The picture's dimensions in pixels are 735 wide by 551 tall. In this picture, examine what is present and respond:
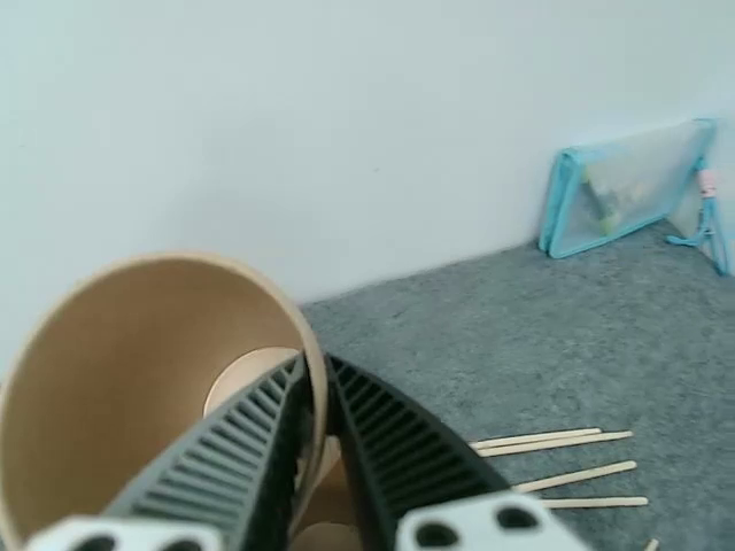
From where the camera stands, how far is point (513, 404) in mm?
388

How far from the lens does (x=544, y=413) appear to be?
1.276 ft

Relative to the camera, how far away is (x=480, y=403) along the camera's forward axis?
382mm
